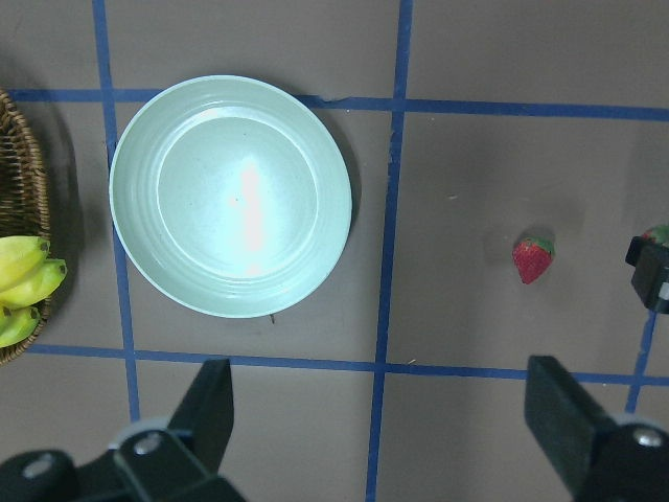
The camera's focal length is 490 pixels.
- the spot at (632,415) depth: 46.4 cm
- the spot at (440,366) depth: 45.8 cm
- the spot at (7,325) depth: 37.7 cm
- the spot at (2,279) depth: 34.7 cm
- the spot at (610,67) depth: 38.0 cm
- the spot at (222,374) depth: 13.2 cm
